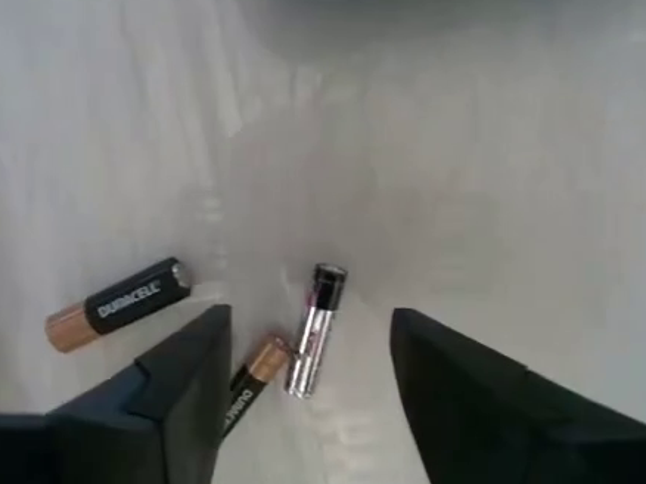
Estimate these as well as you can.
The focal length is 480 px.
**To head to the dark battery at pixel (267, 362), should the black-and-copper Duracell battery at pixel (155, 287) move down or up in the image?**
Down

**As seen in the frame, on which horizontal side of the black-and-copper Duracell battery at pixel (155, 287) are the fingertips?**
Right

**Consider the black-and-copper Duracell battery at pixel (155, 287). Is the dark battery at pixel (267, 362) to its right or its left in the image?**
Right

